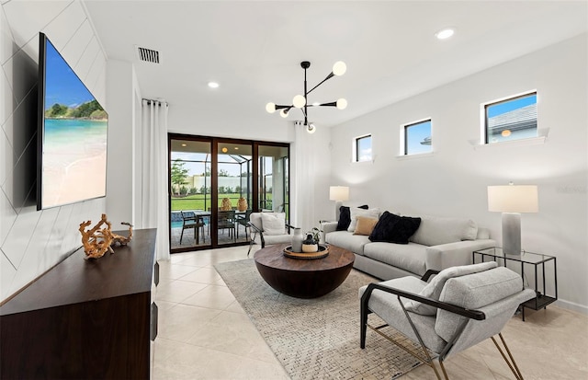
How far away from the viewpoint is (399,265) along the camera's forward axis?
3.20 meters

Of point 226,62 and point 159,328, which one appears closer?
point 159,328

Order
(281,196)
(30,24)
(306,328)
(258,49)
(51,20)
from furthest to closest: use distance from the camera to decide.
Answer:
(281,196) → (258,49) → (306,328) → (51,20) → (30,24)

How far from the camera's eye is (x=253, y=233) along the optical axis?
4801 millimetres

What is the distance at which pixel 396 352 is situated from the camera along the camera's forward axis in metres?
1.99

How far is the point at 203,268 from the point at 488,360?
139 inches

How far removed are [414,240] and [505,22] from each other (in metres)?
2.63

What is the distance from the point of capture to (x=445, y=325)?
1537 mm

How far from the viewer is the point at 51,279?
1382 mm

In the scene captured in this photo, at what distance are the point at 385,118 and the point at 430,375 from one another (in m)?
4.09

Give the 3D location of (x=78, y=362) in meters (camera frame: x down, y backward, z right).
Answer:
(0.70, -1.06, -0.87)

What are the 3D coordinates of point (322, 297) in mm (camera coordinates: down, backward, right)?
(1211, -2977, 326)

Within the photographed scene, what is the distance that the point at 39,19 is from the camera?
1466mm

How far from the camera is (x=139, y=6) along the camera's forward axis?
2.17 meters

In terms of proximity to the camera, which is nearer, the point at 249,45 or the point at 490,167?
the point at 249,45

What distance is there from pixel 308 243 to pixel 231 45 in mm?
2346

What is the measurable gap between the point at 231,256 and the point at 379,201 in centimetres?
292

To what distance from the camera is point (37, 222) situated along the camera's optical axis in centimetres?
144

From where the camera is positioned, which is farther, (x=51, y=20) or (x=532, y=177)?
(x=532, y=177)

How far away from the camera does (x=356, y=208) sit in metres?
4.84

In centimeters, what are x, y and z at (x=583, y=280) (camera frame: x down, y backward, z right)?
(88, -258, 283)

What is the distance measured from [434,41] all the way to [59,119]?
319cm

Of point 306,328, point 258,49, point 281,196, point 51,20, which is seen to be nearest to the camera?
point 51,20
